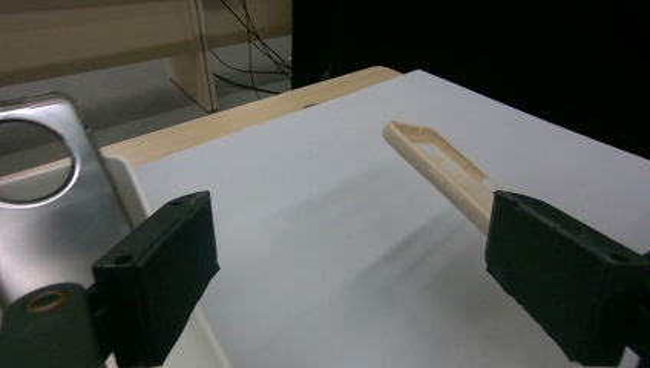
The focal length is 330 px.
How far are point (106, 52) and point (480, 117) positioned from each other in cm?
147.2

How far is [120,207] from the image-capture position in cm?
22.6

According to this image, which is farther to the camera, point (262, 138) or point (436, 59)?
point (436, 59)

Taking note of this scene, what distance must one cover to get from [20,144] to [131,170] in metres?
1.78

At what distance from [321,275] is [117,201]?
6.38 inches

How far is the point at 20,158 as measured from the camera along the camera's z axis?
141.4cm

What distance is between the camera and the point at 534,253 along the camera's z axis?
0.264 feet

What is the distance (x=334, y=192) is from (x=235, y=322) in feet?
0.55

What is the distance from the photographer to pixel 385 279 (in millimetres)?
279

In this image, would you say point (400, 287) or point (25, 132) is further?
point (25, 132)

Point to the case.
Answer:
[437, 157]

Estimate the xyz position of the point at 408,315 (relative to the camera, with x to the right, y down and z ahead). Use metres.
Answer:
(0.066, 0.102, 0.256)

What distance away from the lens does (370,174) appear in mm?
390

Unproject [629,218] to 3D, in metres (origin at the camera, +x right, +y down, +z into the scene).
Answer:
(0.330, 0.037, 0.355)

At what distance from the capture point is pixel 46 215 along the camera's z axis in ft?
0.67

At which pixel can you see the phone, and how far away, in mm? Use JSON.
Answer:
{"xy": [46, 207], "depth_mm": 204}

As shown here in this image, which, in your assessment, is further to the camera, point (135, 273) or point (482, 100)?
point (482, 100)

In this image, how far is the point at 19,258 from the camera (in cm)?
19.6

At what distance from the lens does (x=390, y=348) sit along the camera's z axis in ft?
0.77
